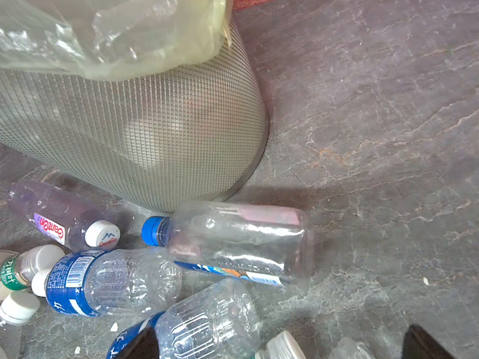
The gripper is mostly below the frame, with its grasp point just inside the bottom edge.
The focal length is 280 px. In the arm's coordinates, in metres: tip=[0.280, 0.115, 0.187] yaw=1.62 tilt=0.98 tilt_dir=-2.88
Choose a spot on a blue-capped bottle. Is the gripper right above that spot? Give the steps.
Blue-capped bottle: at (231, 239)
Going straight down, the gripper lands at: (334, 339)
Gap right in the picture: about -0.076 m
Gap up in the picture: about 0.075 m
Picture right, in the arm's axes = (cos(yaw), sin(yaw)) = (cos(1.62), sin(1.62)) = (-0.049, 0.999)
Picture up, in the arm's axes = (-sin(yaw), cos(yaw)) = (-0.999, -0.049)
Move = gap right * picture right + gap up * picture up = -0.076 * (-0.049, 0.999) + 0.075 * (-0.999, -0.049) = (-0.071, -0.080) m
Target = tip + move = (0.280, 0.115) + (-0.071, -0.080) = (0.209, 0.035) m
Distance to move = sqrt((-0.071)^2 + (-0.080)^2) = 0.107 m
Lined up (within 0.02 m)? 0.107 >= 0.02, so no
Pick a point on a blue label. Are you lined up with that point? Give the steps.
Blue label: at (65, 293)
Going straight down, the gripper lands at: (334, 339)
Gap right in the picture: about -0.248 m
Gap up in the picture: about 0.038 m
Picture right, in the arm's axes = (cos(yaw), sin(yaw)) = (cos(1.62), sin(1.62)) = (-0.049, 0.999)
Picture up, in the arm's axes = (-sin(yaw), cos(yaw)) = (-0.999, -0.049)
Move = gap right * picture right + gap up * picture up = -0.248 * (-0.049, 0.999) + 0.038 * (-0.999, -0.049) = (-0.026, -0.250) m
Target = tip + move = (0.280, 0.115) + (-0.026, -0.250) = (0.254, -0.135) m
Distance to move = sqrt((-0.026)^2 + (-0.250)^2) = 0.251 m
Lined up (within 0.02 m)? 0.251 >= 0.02, so no
